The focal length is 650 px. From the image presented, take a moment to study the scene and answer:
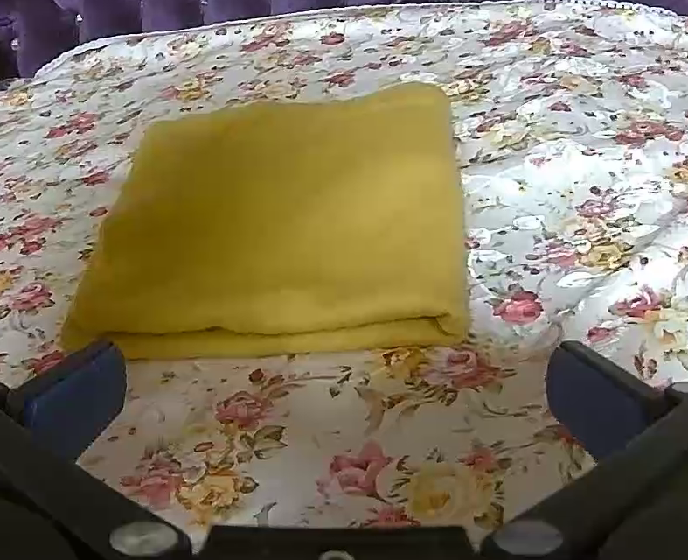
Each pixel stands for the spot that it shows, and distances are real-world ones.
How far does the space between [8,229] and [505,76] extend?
387mm

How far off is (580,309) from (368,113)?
186mm

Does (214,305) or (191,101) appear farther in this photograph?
(191,101)

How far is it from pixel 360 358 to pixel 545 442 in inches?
3.55

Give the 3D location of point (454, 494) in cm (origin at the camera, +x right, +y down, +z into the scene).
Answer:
(3.6, 7.2, 20.7)

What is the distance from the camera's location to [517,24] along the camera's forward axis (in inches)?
21.86

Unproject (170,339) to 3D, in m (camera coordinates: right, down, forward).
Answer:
(-0.080, 0.028, 0.293)

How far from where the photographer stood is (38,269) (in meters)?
0.366

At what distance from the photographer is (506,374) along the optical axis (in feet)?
0.833

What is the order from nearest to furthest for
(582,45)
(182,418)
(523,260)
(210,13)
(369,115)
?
(182,418) < (523,260) < (369,115) < (582,45) < (210,13)

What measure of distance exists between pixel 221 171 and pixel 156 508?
21.4cm

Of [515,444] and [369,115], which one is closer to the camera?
[515,444]

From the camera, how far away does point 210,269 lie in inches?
12.14

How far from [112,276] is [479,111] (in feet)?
0.925

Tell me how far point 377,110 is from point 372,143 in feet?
0.143

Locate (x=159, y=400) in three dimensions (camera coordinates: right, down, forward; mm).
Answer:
(-80, 54, 275)

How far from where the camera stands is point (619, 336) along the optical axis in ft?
0.886

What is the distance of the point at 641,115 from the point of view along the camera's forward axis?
41.6 centimetres

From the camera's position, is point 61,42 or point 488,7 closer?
point 488,7

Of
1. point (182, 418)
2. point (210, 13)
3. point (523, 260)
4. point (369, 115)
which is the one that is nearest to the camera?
point (182, 418)

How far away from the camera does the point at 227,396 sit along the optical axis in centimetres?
27.0

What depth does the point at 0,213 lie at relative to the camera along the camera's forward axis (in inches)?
17.13

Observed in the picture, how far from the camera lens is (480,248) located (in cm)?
33.4
